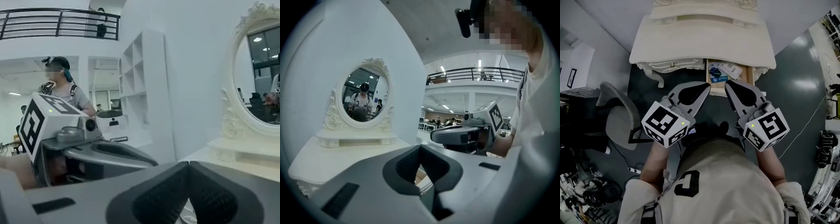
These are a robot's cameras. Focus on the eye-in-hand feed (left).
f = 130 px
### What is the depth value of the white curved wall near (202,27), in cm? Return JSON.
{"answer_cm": 77.5}

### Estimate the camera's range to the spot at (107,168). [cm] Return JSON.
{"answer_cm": 14.2}

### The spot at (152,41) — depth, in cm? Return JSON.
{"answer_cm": 123.3}

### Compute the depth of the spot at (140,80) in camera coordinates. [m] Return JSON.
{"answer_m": 1.391}

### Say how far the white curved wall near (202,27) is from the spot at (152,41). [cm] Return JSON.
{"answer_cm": 57.3}

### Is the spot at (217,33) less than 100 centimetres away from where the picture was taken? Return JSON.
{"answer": true}

